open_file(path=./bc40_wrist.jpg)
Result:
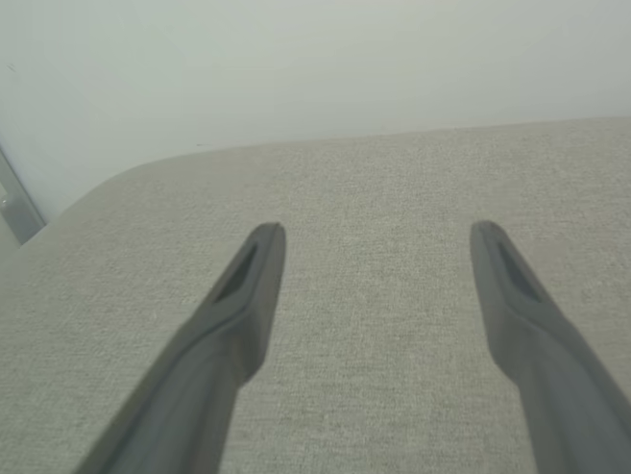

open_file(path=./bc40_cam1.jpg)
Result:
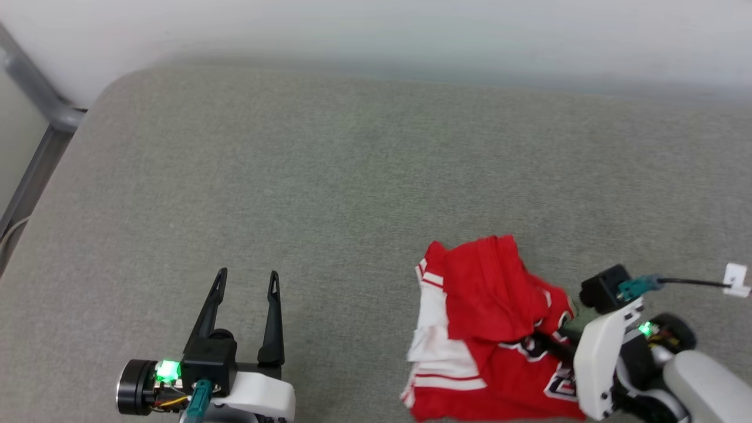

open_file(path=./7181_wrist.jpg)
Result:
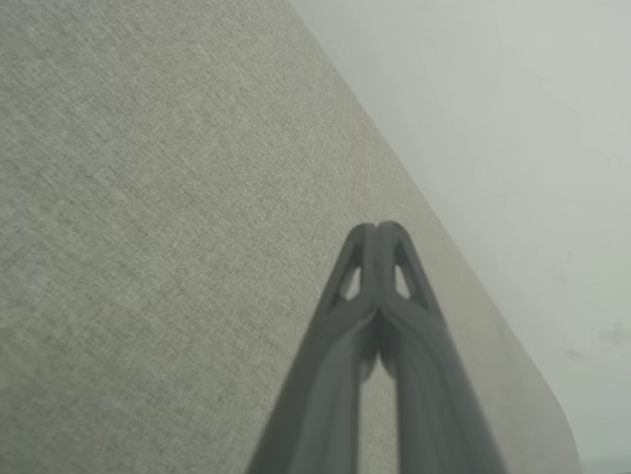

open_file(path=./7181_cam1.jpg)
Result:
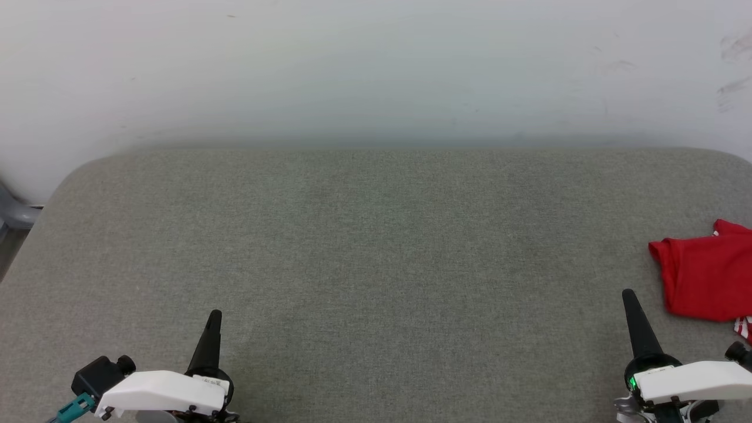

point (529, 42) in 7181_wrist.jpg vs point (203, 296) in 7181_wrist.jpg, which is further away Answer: I think point (529, 42) in 7181_wrist.jpg.
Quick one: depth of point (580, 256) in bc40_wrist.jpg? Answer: About 24.8 cm.
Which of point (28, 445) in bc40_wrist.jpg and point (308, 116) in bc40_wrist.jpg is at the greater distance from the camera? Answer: Point (308, 116) in bc40_wrist.jpg is farther.
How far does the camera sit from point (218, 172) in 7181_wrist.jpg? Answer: Close to 23.8 cm.
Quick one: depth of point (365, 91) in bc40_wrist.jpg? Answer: I'd estimate 61.1 cm.
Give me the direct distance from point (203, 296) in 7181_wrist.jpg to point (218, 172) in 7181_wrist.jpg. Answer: That's roughly 6.3 cm.
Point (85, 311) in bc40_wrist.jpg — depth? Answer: The camera is 32.6 cm from point (85, 311) in bc40_wrist.jpg.
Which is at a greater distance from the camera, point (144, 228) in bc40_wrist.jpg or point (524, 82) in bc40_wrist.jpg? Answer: Point (524, 82) in bc40_wrist.jpg, it's more distant.
